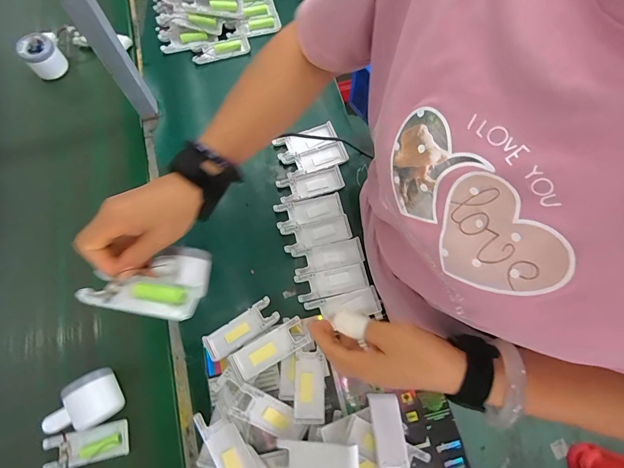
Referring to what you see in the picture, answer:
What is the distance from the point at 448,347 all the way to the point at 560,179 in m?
0.17

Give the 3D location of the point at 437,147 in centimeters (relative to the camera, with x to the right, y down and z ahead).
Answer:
(7.9, -5.5, 21.5)

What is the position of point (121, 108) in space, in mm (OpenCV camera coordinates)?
(-348, -228, 619)

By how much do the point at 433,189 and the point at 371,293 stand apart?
300 millimetres

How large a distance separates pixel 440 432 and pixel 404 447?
0.07 metres

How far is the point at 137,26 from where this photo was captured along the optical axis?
2.240 feet

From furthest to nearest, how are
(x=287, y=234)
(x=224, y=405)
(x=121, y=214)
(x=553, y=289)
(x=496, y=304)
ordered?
(x=287, y=234), (x=224, y=405), (x=121, y=214), (x=496, y=304), (x=553, y=289)

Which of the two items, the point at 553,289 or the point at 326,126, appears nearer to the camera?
the point at 553,289

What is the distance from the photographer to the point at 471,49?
0.19 meters

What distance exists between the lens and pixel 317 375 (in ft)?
1.51

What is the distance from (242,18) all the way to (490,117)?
2.067 feet

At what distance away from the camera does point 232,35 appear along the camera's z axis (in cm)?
65.4

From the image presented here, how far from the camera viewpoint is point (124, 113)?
0.62m

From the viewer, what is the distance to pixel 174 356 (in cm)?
48.3

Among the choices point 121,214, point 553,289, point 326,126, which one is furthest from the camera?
point 326,126

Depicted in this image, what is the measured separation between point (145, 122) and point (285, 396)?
508 millimetres

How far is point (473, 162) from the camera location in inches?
7.85

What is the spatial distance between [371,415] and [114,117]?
0.66 meters

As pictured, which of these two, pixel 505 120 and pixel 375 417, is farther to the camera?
pixel 375 417

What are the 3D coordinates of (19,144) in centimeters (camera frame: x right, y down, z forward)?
(-54.8, -16.8, 63.5)

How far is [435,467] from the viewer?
0.44 m

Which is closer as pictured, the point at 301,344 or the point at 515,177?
the point at 515,177

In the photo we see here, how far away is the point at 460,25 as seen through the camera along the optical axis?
19.2cm
